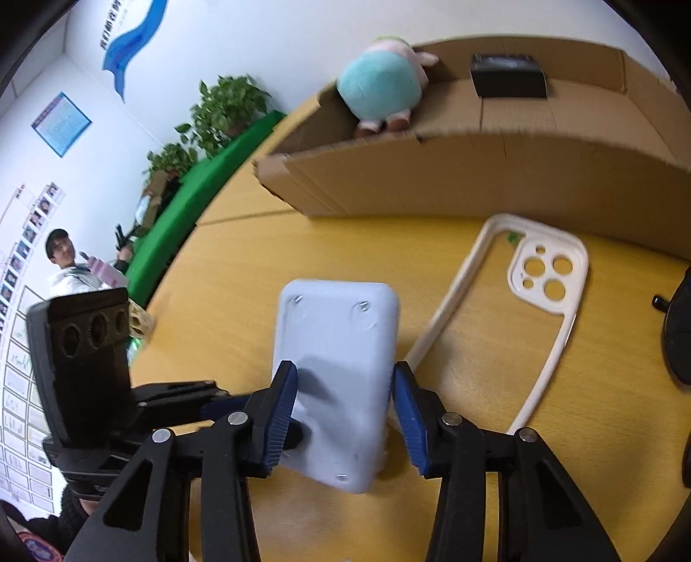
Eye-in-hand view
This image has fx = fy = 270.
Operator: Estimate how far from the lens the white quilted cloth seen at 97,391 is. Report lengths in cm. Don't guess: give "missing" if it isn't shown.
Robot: missing
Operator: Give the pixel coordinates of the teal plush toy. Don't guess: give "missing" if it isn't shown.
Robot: 380,87
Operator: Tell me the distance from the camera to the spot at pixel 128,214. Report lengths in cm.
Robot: 163.2 centimetres
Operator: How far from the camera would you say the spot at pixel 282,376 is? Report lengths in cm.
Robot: 10.3 centimetres
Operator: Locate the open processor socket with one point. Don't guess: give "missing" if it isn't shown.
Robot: missing
